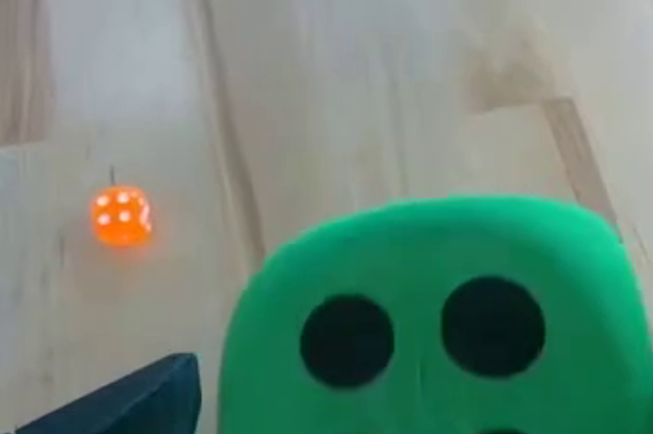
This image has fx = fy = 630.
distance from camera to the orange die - 7.3 inches
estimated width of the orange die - 0.7 inches
